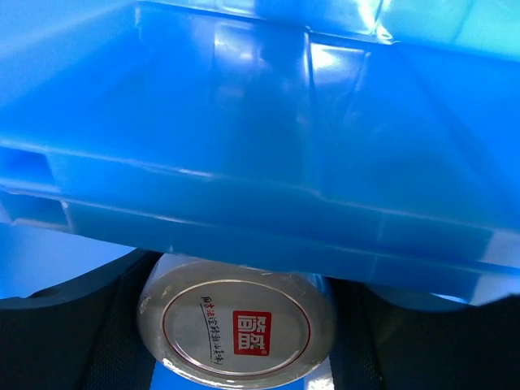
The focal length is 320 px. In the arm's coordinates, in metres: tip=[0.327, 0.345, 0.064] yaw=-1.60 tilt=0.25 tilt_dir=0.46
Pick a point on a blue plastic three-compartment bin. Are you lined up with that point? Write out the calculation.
Blue plastic three-compartment bin: at (335, 138)
Spot straight below the gripper: (246, 235)
Gap right in the picture ~ 0.027 m
Gap up in the picture ~ 0.075 m
Picture right, in the arm's axes = (cos(yaw), sin(yaw)) = (cos(-1.60), sin(-1.60)) = (-0.029, -1.000)
Picture up, in the arm's axes = (-sin(yaw), cos(yaw)) = (1.000, -0.029)
Move = gap right * picture right + gap up * picture up = 0.027 * (-0.029, -1.000) + 0.075 * (1.000, -0.029) = (0.074, -0.029) m
Goal = tip + move = (0.327, 0.345) + (0.074, -0.029) = (0.401, 0.316) m
Length of the move = sqrt(0.074**2 + (-0.029)**2) = 0.079 m
Lined up (within 0.02 m)? 0.079 >= 0.02, so no
